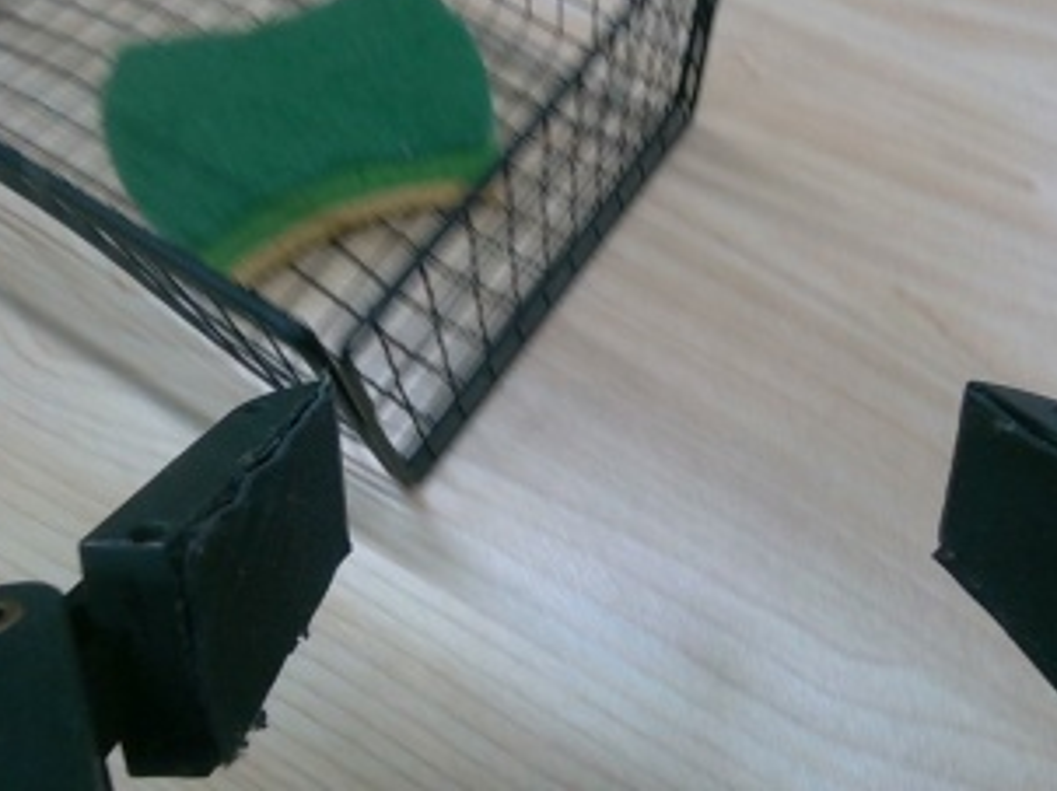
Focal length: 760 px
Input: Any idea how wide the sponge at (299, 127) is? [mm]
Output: 62 mm
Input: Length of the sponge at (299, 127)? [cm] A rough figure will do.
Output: 10 cm
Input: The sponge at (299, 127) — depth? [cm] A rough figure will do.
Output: 20 cm
